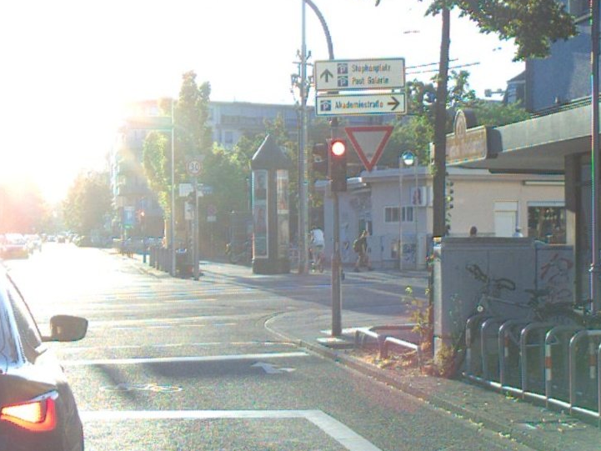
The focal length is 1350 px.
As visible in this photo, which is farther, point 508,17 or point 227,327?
point 227,327

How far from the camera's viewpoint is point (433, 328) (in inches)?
667

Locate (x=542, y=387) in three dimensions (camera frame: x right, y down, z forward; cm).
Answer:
(245, 157, 1363)

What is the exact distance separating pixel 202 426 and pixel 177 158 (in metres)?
48.7

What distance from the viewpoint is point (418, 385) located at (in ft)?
46.7

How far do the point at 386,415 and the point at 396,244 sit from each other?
41820 millimetres

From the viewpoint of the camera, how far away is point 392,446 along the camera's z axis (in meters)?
10.3

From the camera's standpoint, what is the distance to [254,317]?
27130 mm

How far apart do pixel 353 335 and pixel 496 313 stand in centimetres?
709

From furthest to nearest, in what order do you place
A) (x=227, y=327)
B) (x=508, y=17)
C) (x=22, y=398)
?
(x=227, y=327), (x=508, y=17), (x=22, y=398)

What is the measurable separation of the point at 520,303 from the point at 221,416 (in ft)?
15.1

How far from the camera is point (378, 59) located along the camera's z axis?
869 inches

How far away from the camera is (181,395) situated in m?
13.6

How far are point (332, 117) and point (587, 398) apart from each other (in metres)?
10.2

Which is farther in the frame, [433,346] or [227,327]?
[227,327]

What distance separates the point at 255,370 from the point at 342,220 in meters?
52.4

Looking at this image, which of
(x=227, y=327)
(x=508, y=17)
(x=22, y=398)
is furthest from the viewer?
(x=227, y=327)

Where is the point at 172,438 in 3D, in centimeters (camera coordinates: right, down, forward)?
(-100, 160, 1057)

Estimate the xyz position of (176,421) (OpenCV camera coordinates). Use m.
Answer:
(-1.08, 1.62, 11.67)

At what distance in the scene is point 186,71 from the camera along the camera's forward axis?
58987 mm

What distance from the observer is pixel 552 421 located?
37.1 ft

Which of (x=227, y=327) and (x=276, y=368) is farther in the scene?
(x=227, y=327)

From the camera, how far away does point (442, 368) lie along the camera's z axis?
49.8ft
